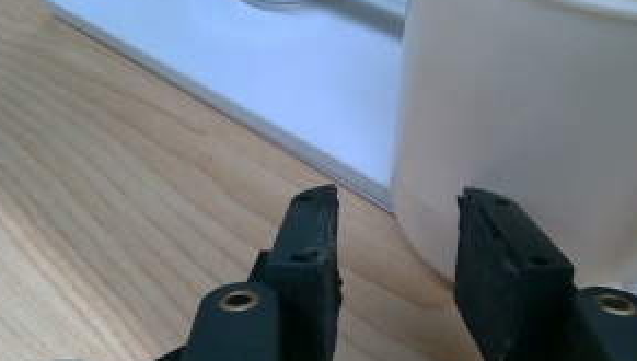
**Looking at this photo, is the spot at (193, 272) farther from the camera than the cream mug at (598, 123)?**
Yes.

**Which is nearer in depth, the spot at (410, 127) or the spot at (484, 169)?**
The spot at (484, 169).

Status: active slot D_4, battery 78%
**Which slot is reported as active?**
D_4

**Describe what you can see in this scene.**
Two black gripper fingers reach in from the bottom of the view over a light wood-grain surface. A smooth, pale cream container stands on the right, next to a flat white board or panel that runs across the top.

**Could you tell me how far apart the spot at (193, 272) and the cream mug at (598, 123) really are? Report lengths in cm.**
13.7 centimeters.

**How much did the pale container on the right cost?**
I can't tell from the photo.

